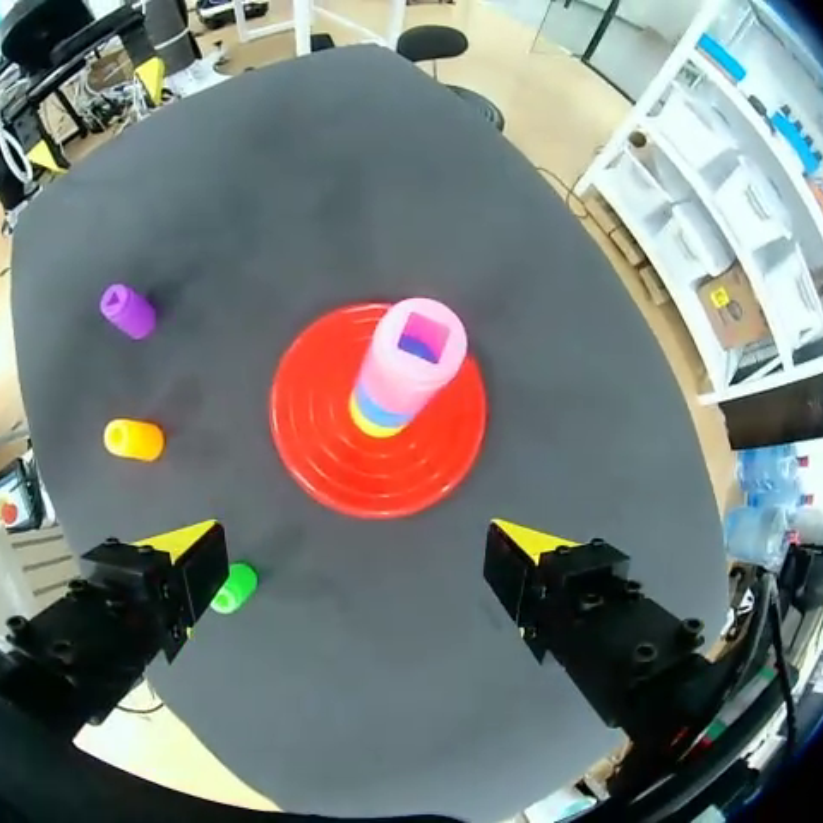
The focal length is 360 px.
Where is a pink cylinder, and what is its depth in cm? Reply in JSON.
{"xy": [417, 347], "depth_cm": 14.4}
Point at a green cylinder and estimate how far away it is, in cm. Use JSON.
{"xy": [239, 587], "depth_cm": 22.8}
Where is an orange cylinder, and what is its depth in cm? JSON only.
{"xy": [127, 438], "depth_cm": 22.6}
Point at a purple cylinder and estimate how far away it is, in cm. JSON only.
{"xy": [124, 307], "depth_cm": 24.5}
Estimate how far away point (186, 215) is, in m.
0.316
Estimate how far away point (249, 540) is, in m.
0.269
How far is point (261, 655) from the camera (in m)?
0.249
